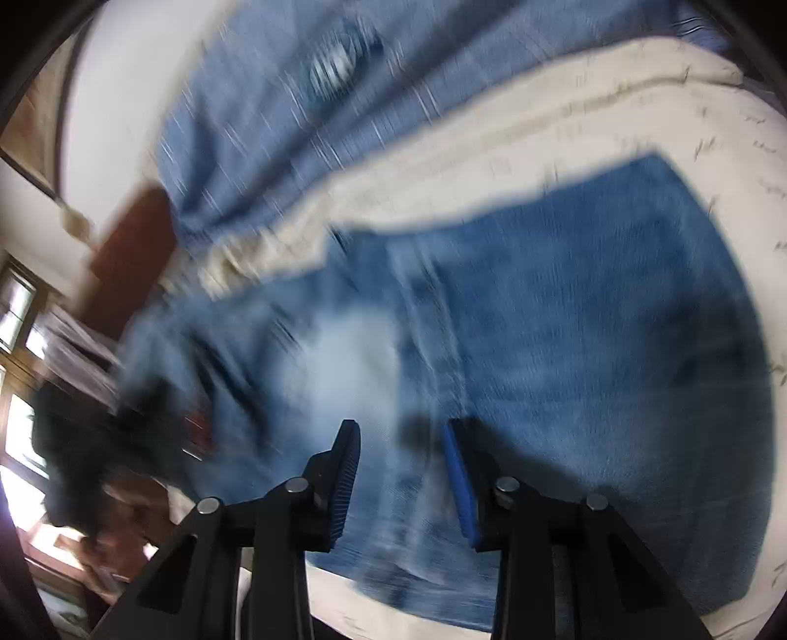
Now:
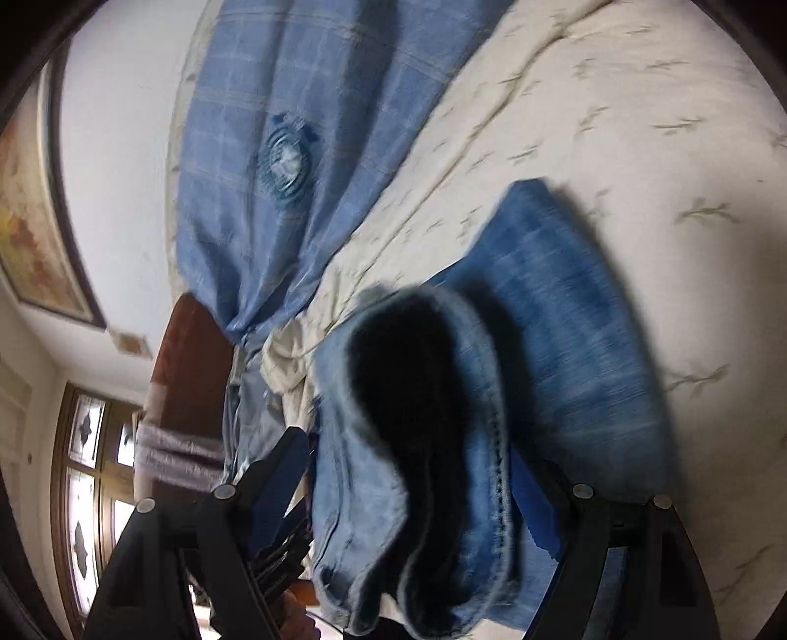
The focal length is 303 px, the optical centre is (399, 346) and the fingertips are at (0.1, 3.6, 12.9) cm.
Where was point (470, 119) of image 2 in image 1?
[566, 97]
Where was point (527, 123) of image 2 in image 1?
[638, 123]
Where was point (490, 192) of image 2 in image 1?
[584, 156]
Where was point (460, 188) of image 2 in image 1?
[541, 144]
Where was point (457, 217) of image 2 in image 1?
[527, 163]
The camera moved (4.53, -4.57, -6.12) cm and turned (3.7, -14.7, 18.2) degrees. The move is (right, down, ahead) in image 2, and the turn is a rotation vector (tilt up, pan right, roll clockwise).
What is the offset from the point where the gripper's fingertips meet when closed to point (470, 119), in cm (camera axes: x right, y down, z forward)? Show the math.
Same point in image 1: (566, 97)
Lens distortion: too large to triangulate
Estimated depth ≈ 20.2 cm
Right of the camera ≈ 6.2 cm
Down from the camera ≈ -19.6 cm
Offset = (right, down, depth) - fingertips = (6.2, -19.6, 20.2) - (0.1, 3.6, 12.9) = (6.1, -23.2, 7.3) cm
Between the fingers? no
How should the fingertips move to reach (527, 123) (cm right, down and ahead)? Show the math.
Same point in image 1: (638, 123)
Lens distortion: too large to triangulate
Estimated depth ≈ 14.4 cm
Right of the camera ≈ 8.4 cm
Down from the camera ≈ -14.5 cm
Offset = (right, down, depth) - fingertips = (8.4, -14.5, 14.4) - (0.1, 3.6, 12.9) = (8.3, -18.1, 1.5) cm
Between the fingers? no
